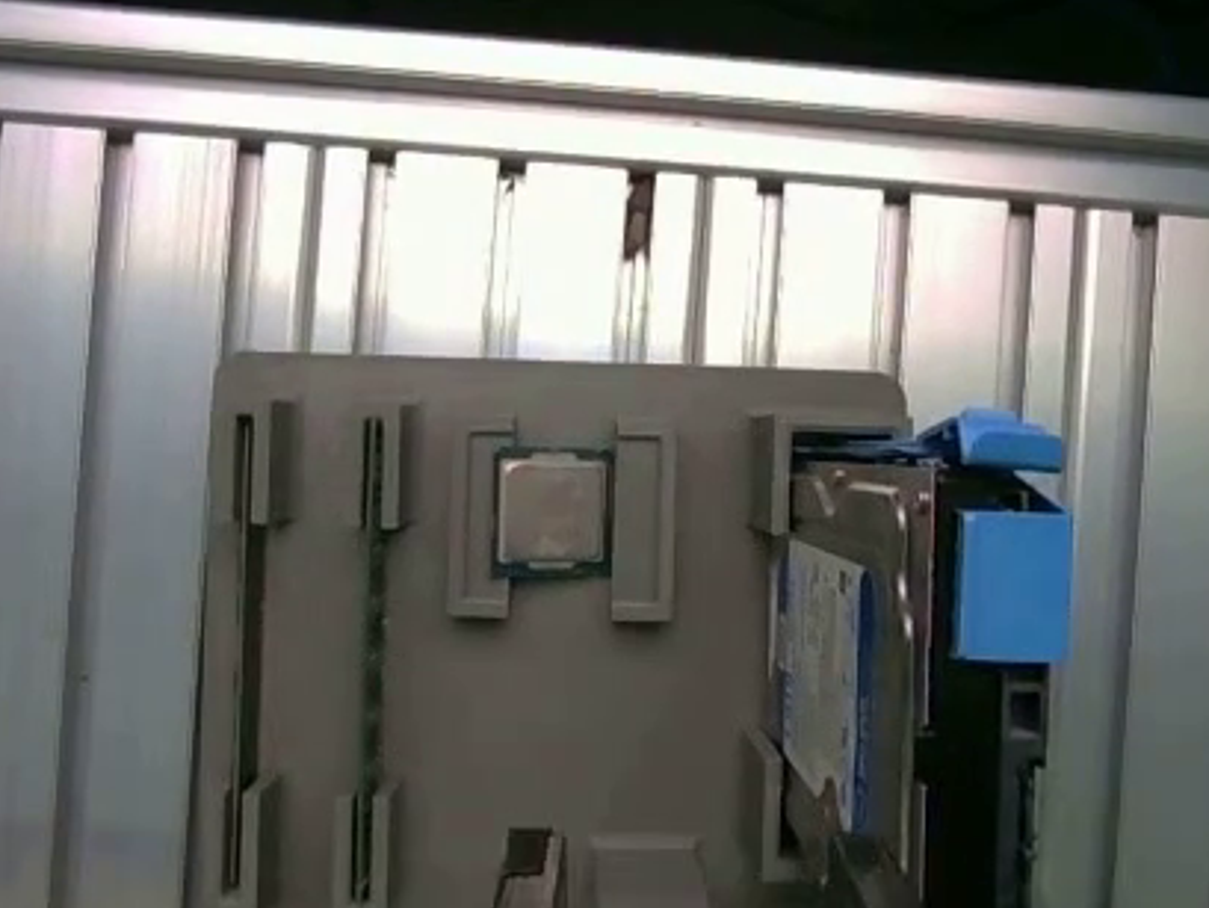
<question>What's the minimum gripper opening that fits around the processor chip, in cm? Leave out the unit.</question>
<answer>3.1</answer>
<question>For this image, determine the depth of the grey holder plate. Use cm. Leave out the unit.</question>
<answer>34.6</answer>
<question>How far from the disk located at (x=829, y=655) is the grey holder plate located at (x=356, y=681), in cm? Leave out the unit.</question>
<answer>15.0</answer>
